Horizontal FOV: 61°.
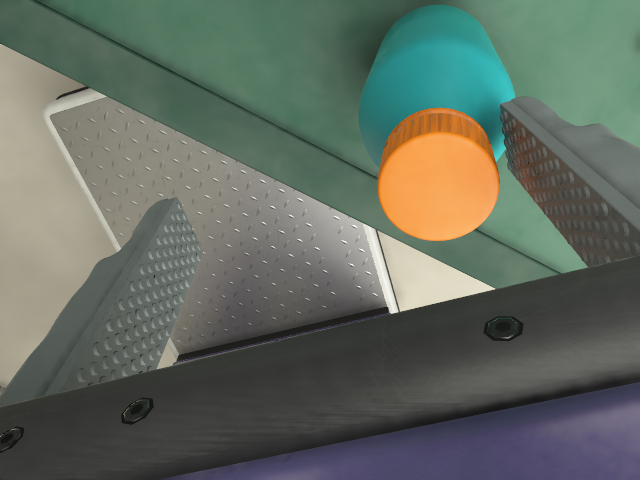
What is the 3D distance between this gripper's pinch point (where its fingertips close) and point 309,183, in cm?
13.8

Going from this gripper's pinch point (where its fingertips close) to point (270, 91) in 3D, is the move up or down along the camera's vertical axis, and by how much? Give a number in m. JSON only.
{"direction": "up", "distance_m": 0.063}

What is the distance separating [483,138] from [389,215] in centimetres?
3.4

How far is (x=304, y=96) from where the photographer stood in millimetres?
301

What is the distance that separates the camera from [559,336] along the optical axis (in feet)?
0.21

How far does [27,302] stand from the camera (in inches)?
54.42

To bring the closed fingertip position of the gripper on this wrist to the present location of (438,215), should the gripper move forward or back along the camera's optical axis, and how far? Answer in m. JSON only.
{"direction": "back", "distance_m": 0.029}

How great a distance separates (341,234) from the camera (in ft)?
3.48

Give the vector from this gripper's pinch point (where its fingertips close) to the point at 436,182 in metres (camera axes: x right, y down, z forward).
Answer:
(0.025, 0.003, -0.034)

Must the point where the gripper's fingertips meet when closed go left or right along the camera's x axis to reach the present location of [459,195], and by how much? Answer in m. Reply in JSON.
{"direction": "right", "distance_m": 0.032}

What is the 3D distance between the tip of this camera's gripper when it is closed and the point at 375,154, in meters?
0.03

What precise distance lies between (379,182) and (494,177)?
31mm

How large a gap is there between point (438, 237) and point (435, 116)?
0.04 metres

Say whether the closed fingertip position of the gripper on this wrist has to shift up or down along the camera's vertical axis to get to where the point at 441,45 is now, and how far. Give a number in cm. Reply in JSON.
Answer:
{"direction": "up", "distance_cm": 4.9}

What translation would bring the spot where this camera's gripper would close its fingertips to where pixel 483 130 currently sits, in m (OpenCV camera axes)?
(0.042, -0.014, -0.022)

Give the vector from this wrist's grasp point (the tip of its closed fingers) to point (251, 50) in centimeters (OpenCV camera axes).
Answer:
(-4.4, -8.3, 10.5)

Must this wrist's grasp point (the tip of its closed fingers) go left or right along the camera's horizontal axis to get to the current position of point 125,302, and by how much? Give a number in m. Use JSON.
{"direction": "left", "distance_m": 0.056}

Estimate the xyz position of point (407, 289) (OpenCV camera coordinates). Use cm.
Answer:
(21.9, 12.4, 134.8)

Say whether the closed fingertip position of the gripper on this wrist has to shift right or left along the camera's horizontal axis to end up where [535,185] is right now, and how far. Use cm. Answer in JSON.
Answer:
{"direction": "right", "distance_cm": 5.3}

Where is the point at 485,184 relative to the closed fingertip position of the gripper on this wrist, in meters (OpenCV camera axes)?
(0.039, 0.004, -0.036)
